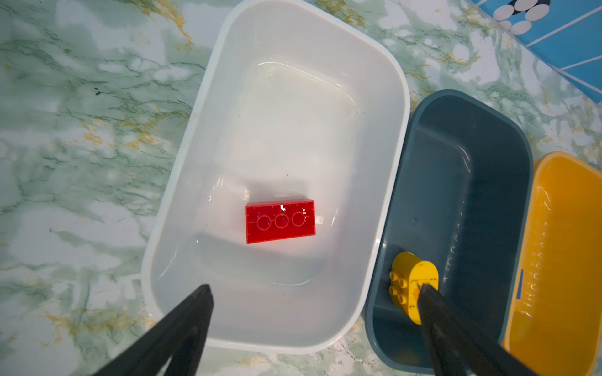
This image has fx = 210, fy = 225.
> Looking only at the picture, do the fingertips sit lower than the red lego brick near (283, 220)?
Yes.
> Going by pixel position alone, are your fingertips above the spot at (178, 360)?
Yes.
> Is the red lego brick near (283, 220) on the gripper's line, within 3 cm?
No.
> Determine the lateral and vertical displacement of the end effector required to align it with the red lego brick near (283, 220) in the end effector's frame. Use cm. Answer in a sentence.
To line the gripper up with the red lego brick near (283, 220) in its own frame, it should move 2.7 cm left and 3.7 cm down.
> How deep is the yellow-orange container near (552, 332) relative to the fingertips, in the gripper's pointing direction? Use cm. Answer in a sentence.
The approach depth from the fingertips to the yellow-orange container near (552, 332) is about 10.1 cm.
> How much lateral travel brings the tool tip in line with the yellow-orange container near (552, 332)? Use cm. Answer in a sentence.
Laterally, the yellow-orange container near (552, 332) lies away from the gripper tips by 32.8 cm right.
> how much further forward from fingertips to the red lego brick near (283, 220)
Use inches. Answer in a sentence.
The along-axis distance from the fingertips to the red lego brick near (283, 220) works out to 3.9 in.
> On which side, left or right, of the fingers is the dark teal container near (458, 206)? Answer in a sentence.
The dark teal container near (458, 206) is positioned to the gripper's right.
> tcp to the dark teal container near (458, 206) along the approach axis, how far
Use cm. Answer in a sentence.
The axial distance from the jaws to the dark teal container near (458, 206) is 16.8 cm.
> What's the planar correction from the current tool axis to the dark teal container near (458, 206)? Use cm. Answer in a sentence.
To center the dark teal container near (458, 206) on the tool axis, the gripper moves 19.5 cm right and 7.4 cm down.
